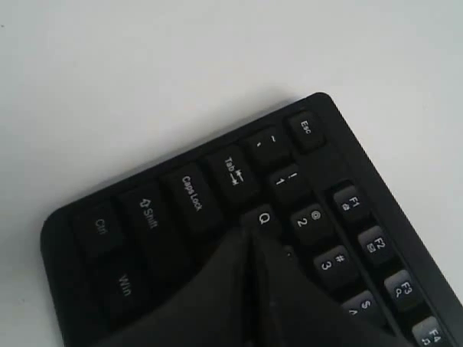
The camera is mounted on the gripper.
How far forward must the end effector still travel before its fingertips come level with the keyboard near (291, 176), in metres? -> 0.047
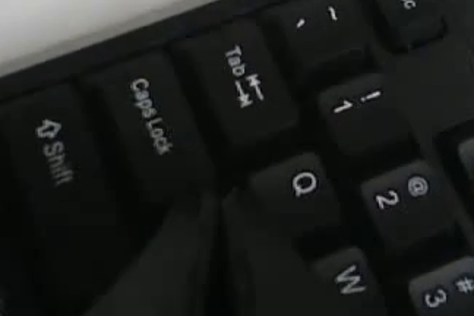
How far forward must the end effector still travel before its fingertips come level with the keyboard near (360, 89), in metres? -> 0.029
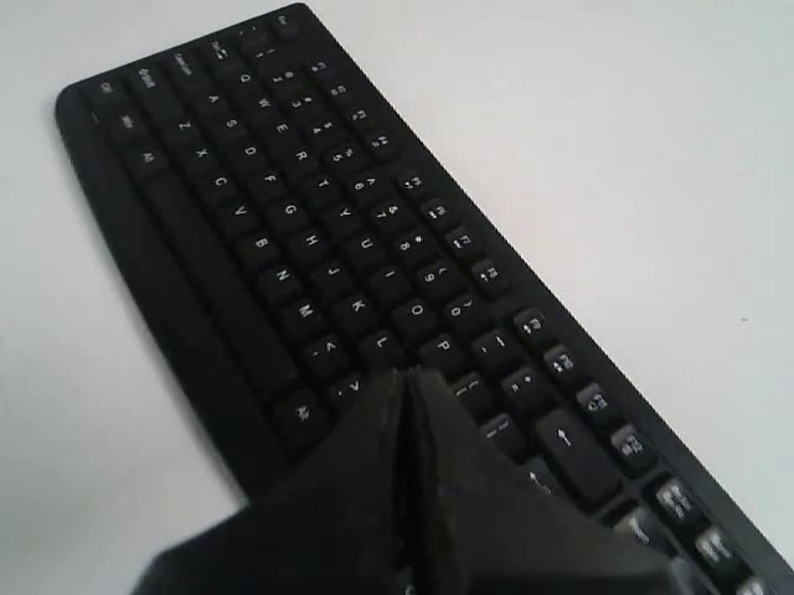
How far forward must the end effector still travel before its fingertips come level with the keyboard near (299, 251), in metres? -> 0.141
